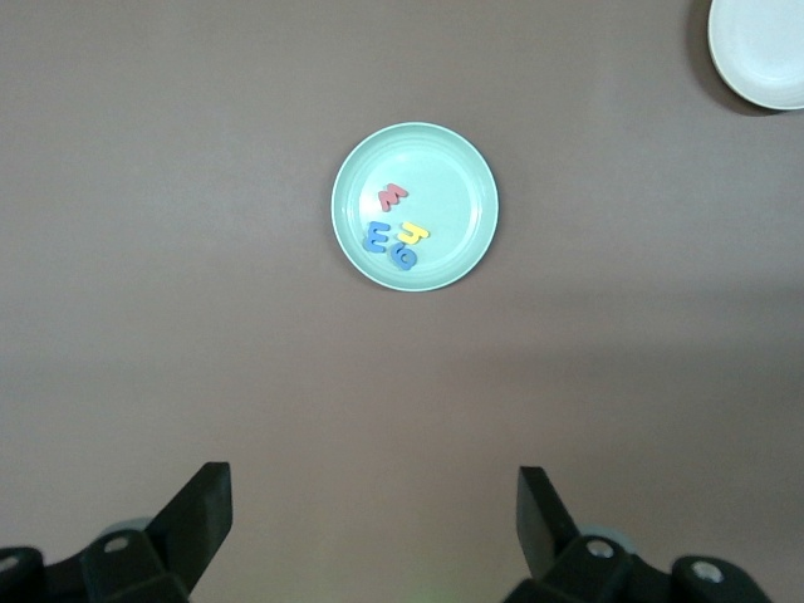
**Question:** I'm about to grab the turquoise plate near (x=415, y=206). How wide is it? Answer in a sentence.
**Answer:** I'd put it at 0.200 m.

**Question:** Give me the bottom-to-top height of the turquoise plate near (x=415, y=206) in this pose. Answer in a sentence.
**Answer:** Its top is 0.020 m up.

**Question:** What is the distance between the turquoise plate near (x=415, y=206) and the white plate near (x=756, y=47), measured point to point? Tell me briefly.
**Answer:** Best guess: 0.443 m.

